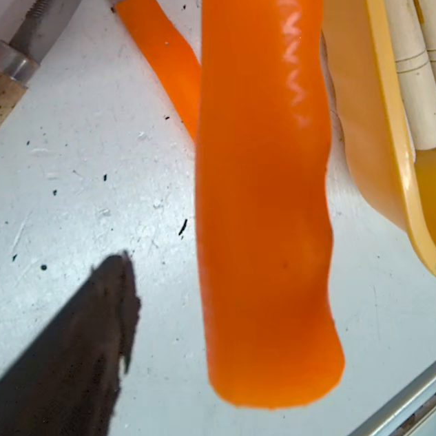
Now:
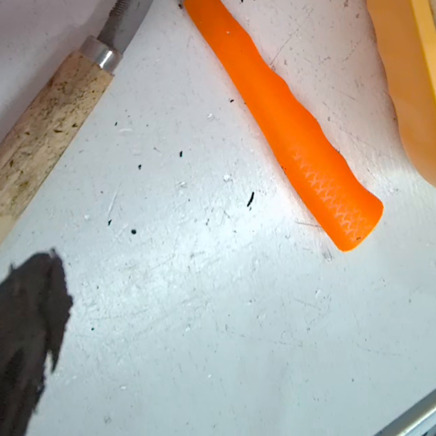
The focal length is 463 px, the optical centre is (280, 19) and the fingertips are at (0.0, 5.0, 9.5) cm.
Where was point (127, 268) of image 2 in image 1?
[33, 309]
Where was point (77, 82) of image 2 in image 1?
out of view
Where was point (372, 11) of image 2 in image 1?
[325, 26]
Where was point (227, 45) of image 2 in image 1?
[165, 56]
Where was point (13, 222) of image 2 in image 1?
out of view
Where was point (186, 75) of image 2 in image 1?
[115, 88]
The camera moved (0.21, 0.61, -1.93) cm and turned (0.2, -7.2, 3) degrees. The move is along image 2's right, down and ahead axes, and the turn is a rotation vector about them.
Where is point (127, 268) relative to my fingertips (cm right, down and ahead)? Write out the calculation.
In image 1: (33, 309)
Lens distortion: small
Corrected for the turn = (33, 309) rotated by (-0.2, 7.2, -3) degrees = (117, 306)
Parallax in y = 306 - 268 = 38 px
Pixels from centre = 306 - 19 = 287 px
Depth = (focal length * move down - pixels from centre * move ahead) / parallax = (463 * 0.61 - 287 * (-1.93)) / 38 = (282.43 - (-553.91)) / 38 = 836.34 / 38 = 22.0 cm
Right of the camera ≈ -7.3 cm
Down from the camera ≈ 11.1 cm
From the fingertips = (right, down, depth) - fingertips = (-7.3, 11.1, 22.0) - (0.0, 5.0, 9.5) = (-7.3, 6.1, 12.5) cm
Is that point where the fingertips would close? no
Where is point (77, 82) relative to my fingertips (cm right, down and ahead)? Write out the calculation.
In image 1: out of view, so can't triangulate
Depth ≈ 19.0 cm
Right of the camera ≈ -8.3 cm
Down from the camera ≈ 2.4 cm
From the fingertips = (right, down, depth) - fingertips = (-8.3, 2.4, 19.0) - (0.0, 5.0, 9.5) = (-8.3, -2.6, 9.5) cm
Is that point where the fingertips would close? no
